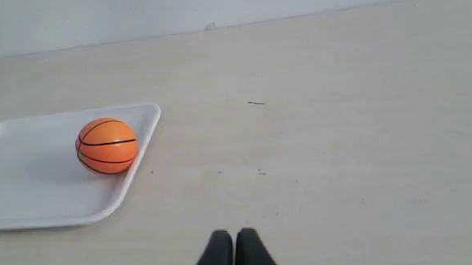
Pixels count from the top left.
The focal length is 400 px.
Would the orange ball at (106,145) appear on the right or left if this photo were shown unmirrored?
Answer:
Left.
If the robot kept only the left half of the image, would the part of the white tray at (27,185) still be visible?
Answer:
Yes.
